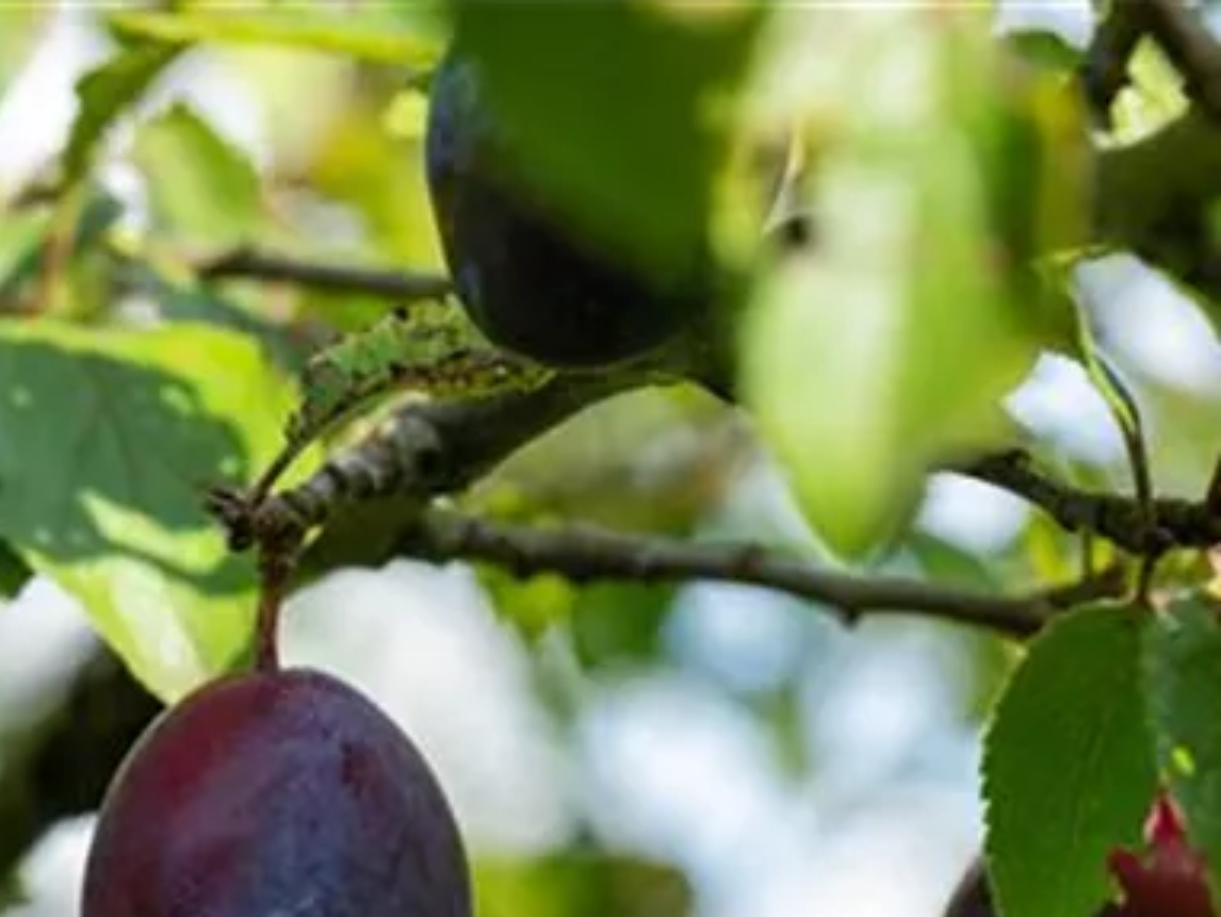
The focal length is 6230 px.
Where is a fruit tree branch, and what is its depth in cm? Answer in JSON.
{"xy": [723, 567], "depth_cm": 63.6}
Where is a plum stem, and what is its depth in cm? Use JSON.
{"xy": [270, 615], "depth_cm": 55.0}
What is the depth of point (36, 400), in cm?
62.1
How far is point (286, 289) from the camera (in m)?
0.762
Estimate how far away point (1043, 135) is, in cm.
41.6
